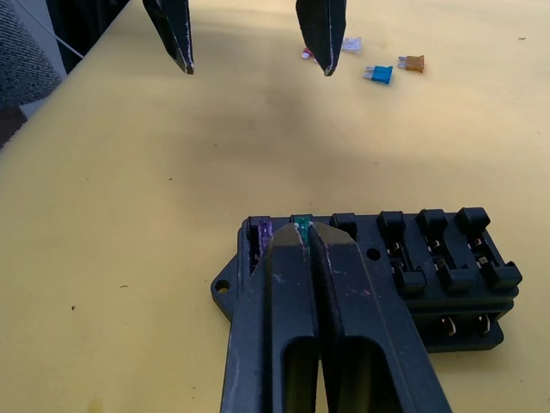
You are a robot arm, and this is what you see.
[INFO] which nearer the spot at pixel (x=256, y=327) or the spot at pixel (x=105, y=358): the spot at pixel (x=256, y=327)
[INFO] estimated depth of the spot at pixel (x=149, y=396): 10.8 centimetres
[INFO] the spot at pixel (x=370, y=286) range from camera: 6.7 centimetres
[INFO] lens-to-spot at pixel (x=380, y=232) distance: 12.9 centimetres
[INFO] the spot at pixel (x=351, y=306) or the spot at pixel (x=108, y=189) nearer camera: the spot at pixel (x=351, y=306)
